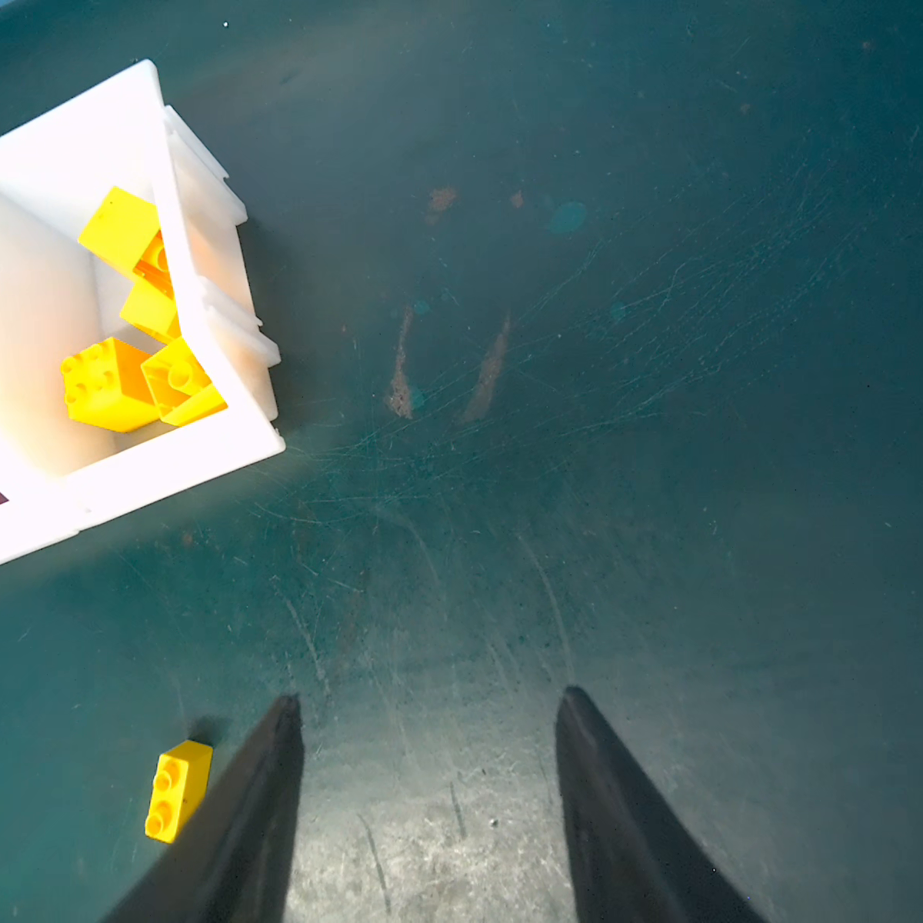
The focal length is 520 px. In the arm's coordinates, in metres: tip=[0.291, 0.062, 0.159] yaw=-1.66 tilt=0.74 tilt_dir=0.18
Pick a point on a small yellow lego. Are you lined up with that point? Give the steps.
Small yellow lego: pixel (109, 398)
Where the gripper would land if lowered straight down: (489, 633)
Error right in the image ≈ -0.184 m
Error up in the image ≈ 0.106 m
Image right, in the arm's axes = (cos(yaw), sin(yaw)) = (cos(-1.66), sin(-1.66)) = (-0.089, -0.996)
Image up, in the arm's axes = (-sin(yaw), cos(yaw)) = (0.996, -0.089)
Move = error right × image right + error up × image up = -0.184 × (-0.089, -0.996) + 0.106 × (0.996, -0.089) = (0.122, 0.174) m
New position = tip + move = (0.291, 0.062) + (0.122, 0.174) = (0.413, 0.236) m
Distance to move = √(0.122² + 0.174²) = 0.213 m
Lined up (within 0.02 m)? 0.213 ≥ 0.02, so no
